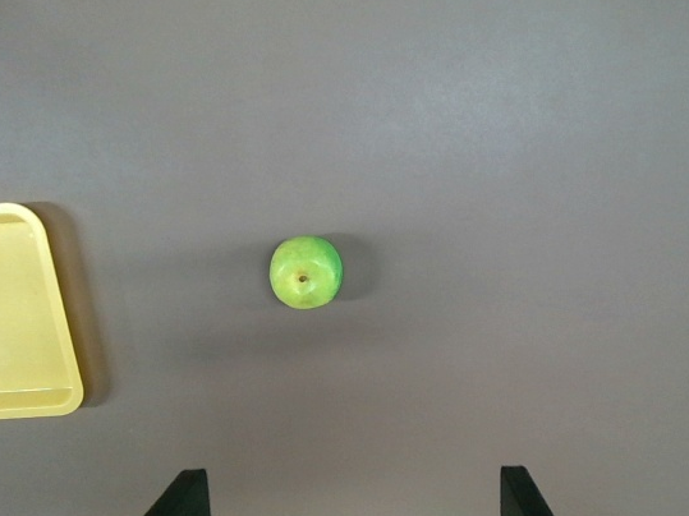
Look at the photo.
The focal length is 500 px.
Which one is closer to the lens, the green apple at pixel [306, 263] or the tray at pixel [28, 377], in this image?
The green apple
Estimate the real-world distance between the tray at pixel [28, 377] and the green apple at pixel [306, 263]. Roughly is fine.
0.42 m
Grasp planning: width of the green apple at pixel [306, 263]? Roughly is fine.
0.08 m
